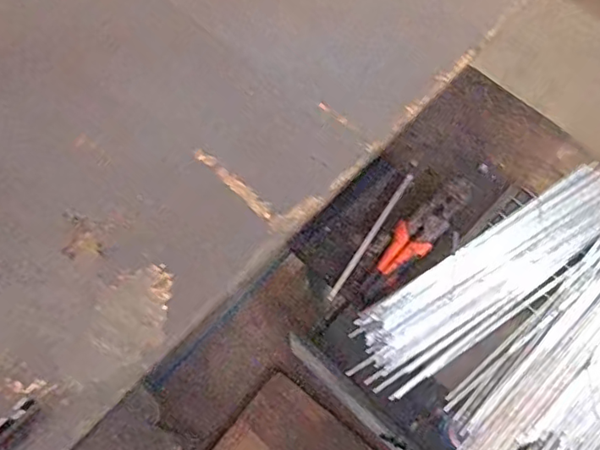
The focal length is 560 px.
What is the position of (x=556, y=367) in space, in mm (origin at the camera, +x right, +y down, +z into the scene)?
(294, 164, 629)

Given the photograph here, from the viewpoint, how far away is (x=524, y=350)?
0.643m

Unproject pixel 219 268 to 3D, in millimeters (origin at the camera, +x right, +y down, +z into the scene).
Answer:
(-79, 43, 551)

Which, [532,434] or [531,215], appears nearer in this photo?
[532,434]

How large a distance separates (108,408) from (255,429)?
2.875 ft

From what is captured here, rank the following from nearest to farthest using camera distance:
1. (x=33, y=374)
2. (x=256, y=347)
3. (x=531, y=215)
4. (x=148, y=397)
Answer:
(x=33, y=374), (x=531, y=215), (x=148, y=397), (x=256, y=347)

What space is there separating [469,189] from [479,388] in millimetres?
250

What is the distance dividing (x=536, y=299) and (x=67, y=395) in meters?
0.522

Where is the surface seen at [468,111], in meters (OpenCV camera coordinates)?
(0.237, -0.160, 0.777)

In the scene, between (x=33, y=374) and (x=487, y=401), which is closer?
(x=33, y=374)

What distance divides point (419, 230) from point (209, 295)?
29.2cm

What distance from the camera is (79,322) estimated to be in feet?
1.778

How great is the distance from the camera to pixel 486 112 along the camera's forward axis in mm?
787

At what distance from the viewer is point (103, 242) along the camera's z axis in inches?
22.41

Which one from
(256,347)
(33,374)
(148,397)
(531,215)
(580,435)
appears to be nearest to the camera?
(33,374)

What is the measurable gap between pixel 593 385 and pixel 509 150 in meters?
0.317

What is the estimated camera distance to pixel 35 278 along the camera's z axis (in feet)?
1.865

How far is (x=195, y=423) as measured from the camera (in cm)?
131.3

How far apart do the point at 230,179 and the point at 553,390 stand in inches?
16.88

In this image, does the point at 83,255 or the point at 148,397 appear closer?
the point at 83,255

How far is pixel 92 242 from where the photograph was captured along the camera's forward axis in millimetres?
571

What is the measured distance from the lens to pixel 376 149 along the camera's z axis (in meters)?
0.590

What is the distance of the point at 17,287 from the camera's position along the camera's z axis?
1.859ft
